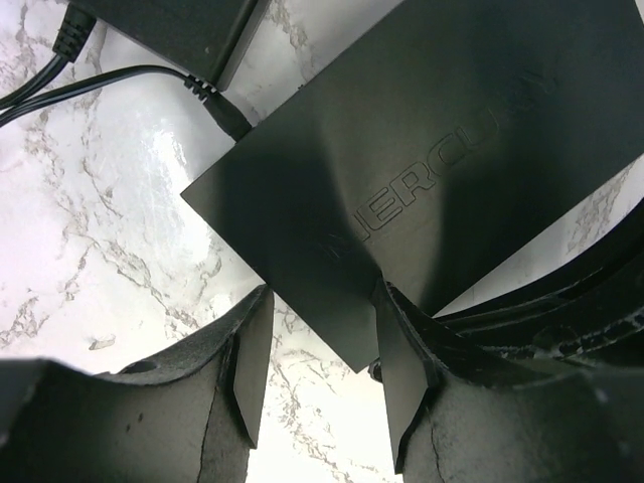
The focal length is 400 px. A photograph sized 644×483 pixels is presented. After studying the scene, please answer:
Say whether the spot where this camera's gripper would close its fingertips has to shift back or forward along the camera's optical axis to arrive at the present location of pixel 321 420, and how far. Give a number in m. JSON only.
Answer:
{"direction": "forward", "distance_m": 0.050}

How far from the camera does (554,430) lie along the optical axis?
0.04 m

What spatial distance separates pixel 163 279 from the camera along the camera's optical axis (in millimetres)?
164

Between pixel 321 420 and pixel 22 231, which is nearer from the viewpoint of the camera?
pixel 22 231

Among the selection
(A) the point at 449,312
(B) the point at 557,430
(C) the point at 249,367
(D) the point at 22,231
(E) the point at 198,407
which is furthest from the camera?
(A) the point at 449,312

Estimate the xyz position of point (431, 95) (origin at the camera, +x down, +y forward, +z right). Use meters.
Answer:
(-0.049, 0.130, 0.034)

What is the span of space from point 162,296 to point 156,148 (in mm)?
61

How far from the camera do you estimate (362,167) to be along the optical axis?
135 mm

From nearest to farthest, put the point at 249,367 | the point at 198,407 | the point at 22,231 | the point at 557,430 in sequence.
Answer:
the point at 557,430
the point at 198,407
the point at 249,367
the point at 22,231

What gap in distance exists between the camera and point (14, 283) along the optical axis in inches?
6.16

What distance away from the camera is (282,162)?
13.2 cm

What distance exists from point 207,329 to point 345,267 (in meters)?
0.06

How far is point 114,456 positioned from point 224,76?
0.11 meters

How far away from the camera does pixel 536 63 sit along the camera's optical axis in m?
0.13

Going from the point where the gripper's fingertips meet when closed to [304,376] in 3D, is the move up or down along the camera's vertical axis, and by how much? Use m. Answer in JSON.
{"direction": "down", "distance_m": 0.046}

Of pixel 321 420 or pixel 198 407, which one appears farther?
pixel 321 420

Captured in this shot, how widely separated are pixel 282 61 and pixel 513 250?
0.11m

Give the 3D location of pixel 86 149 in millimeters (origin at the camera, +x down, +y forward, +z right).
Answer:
(-35, 145, -89)

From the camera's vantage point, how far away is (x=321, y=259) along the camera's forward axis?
0.473 feet

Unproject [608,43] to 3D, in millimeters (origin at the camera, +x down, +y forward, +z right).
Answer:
(-67, 131, 94)

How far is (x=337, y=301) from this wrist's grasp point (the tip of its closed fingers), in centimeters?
0.7

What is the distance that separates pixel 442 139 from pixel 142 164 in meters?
0.11

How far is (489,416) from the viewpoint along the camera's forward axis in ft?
0.16

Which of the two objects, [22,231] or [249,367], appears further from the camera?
[22,231]

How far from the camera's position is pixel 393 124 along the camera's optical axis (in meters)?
0.13

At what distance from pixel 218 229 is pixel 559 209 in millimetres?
126

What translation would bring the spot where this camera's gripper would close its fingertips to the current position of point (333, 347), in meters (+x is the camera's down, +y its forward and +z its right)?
(0.023, 0.008, 0.004)
